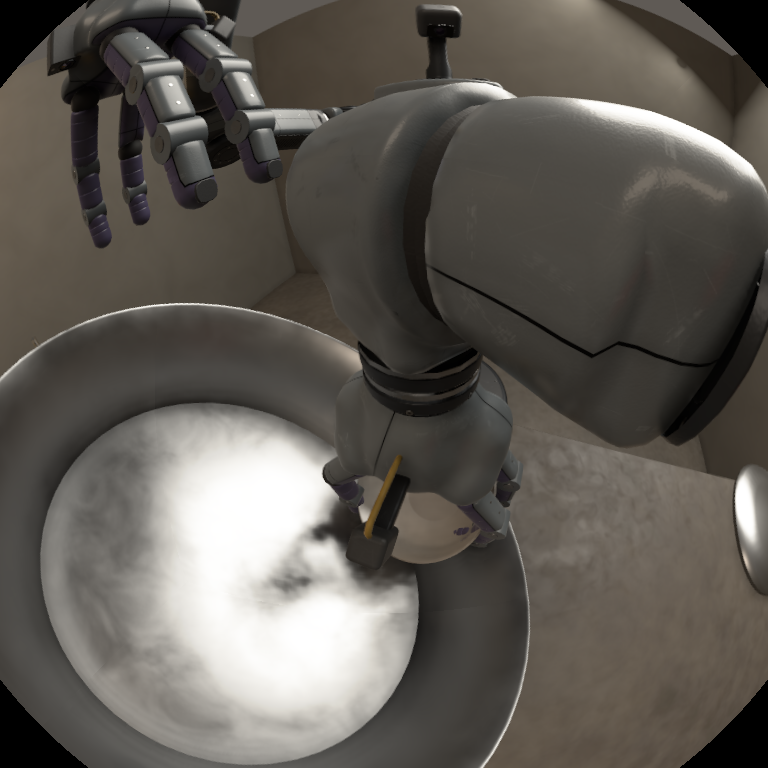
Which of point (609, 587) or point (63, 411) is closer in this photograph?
point (63, 411)

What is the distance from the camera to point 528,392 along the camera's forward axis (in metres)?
1.464

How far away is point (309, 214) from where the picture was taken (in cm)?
7.5

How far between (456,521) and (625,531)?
280mm

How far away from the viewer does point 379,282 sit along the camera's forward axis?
62 millimetres

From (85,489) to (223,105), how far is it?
0.343 m

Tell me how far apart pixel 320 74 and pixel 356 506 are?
8.692ft

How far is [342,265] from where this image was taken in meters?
0.074

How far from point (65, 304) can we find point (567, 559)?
221.0 centimetres

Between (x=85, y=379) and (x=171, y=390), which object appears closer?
(x=85, y=379)

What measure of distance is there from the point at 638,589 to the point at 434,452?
397 millimetres

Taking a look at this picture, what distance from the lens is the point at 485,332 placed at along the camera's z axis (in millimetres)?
49

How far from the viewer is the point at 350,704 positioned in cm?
14.5

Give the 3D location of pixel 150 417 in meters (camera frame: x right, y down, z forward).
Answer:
(-0.280, 0.040, 0.271)

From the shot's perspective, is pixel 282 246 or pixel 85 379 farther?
pixel 282 246

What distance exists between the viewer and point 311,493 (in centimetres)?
31.1

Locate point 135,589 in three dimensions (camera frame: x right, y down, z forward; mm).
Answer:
(-217, 179, 142)

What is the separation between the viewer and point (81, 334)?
168 mm

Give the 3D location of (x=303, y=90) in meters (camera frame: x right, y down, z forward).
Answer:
(-0.624, -2.273, 1.377)

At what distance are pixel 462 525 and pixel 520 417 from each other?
127.3 cm

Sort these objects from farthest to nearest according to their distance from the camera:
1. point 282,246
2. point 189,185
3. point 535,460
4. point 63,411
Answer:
point 282,246 → point 535,460 → point 63,411 → point 189,185

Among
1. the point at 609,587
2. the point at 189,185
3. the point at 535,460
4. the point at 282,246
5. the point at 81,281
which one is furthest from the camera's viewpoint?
the point at 282,246

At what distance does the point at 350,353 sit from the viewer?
33.3 centimetres
